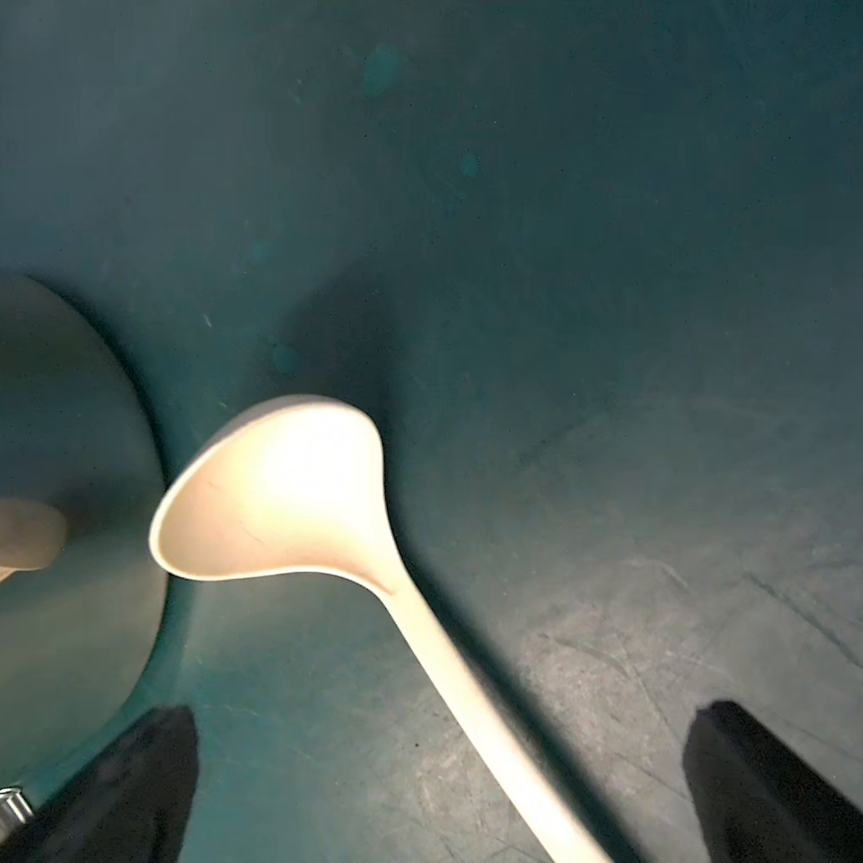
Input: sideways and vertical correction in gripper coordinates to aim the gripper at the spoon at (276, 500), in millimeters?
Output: In the gripper's own frame, pointing the fingers straight at the spoon at (276, 500) calls for a shift of 57 mm to the left and 26 mm down.
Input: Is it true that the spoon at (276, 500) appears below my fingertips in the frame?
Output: No.
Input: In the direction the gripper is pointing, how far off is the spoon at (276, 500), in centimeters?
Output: The remaining forward travel before the fingers are even with the spoon at (276, 500) is 11.4 cm.
